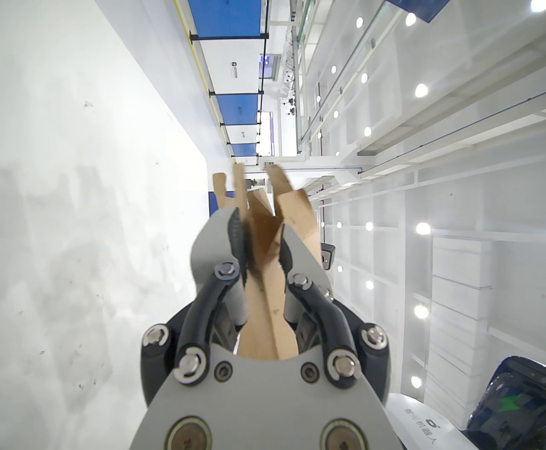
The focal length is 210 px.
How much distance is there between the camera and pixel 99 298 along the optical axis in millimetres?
226

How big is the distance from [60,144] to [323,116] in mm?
6762

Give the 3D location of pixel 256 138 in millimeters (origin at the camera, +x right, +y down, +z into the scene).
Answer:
(-260, -2610, 5744)

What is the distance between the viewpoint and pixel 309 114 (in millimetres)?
6289

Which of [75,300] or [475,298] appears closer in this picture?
[75,300]

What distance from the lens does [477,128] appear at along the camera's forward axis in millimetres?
2302

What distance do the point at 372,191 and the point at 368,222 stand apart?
0.761 meters

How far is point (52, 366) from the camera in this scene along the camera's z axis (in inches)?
6.20

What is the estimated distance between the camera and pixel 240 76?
3646 mm

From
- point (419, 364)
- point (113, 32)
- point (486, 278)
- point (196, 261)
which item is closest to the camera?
point (196, 261)

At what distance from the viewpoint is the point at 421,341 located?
11.883ft

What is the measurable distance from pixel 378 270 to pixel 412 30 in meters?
4.629

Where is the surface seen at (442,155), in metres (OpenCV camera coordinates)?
(2.732, -1.165, 3.013)

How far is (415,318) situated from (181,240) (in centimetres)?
472.2

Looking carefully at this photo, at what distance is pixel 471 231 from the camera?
9.032 ft

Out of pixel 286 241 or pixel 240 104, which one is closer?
pixel 286 241

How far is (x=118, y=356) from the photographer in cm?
25.0
